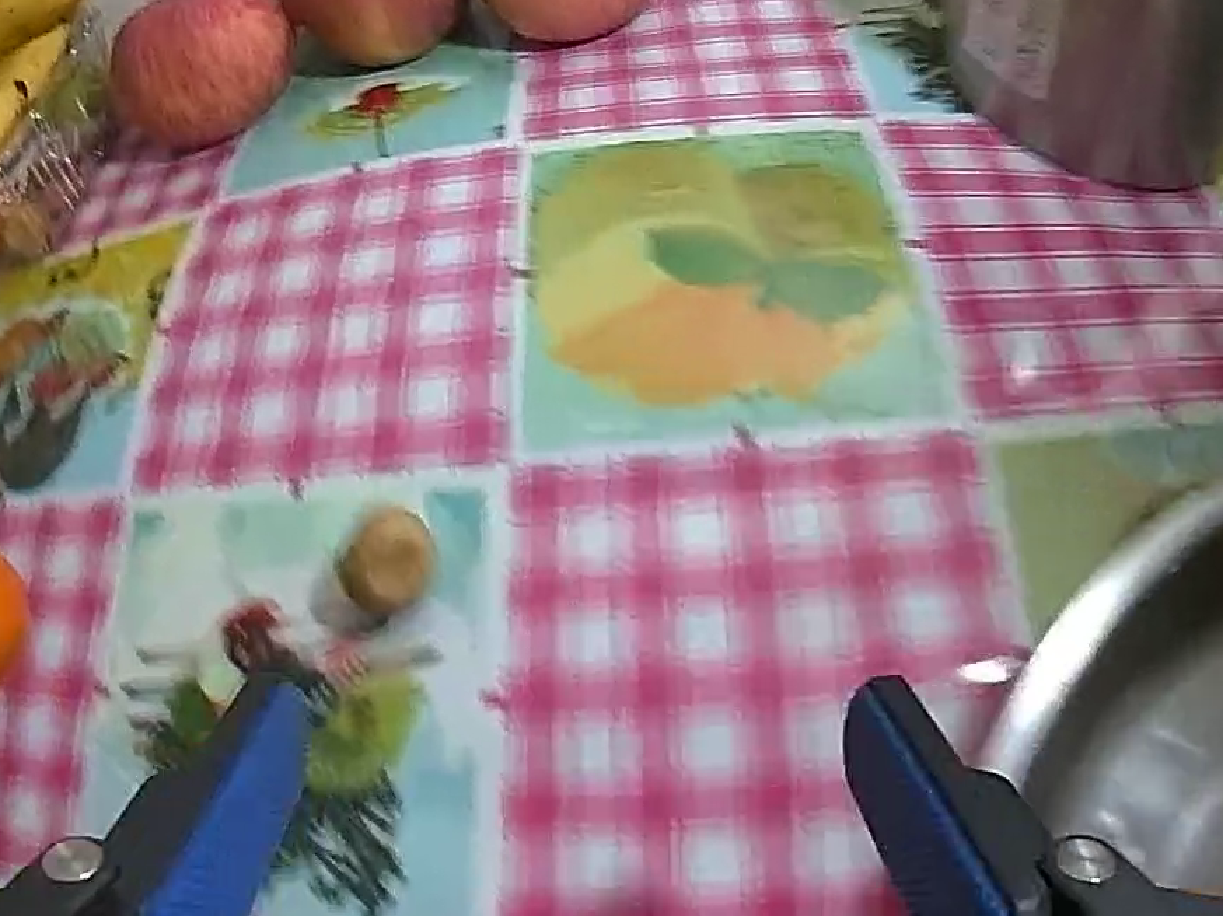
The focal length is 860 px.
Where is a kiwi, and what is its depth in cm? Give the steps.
Location: (388, 558)
Edge pixels: (360, 610), (418, 517)
Span in pixels = √((418 − 360)² + (610 − 517)²) = 110 px
Actual span ≈ 2.7 cm
Distance from the camera = focal length × actual span ÷ span in pixels = 860 × 2.7 ÷ 110 = 21.1 cm
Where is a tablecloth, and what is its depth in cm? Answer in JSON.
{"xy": [757, 621], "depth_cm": 20.2}
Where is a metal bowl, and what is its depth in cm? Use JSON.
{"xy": [1205, 537], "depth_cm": 15.6}
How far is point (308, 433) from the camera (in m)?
0.250
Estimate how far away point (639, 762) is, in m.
0.191
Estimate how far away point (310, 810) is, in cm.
19.8
